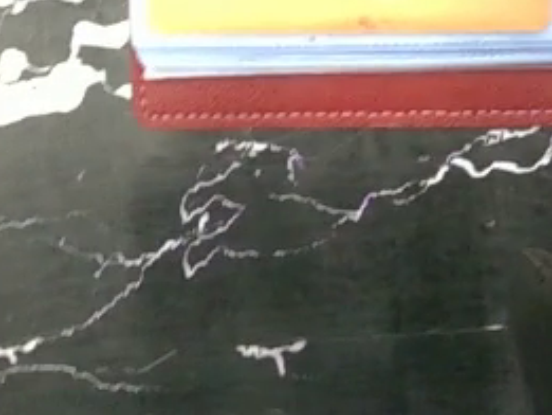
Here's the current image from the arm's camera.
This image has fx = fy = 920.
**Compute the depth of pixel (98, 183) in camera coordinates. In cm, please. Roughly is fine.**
Roughly 22 centimeters.

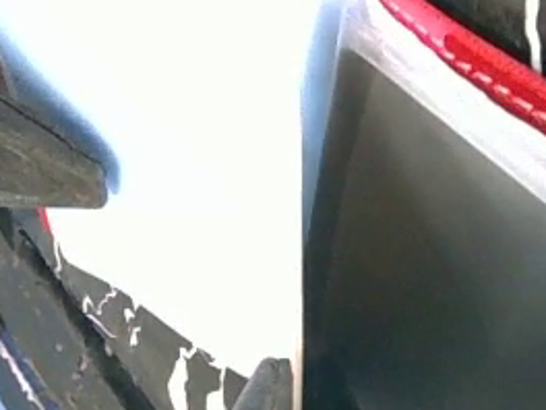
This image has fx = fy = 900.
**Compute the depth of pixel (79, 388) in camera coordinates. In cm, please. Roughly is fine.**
Roughly 32 centimeters.

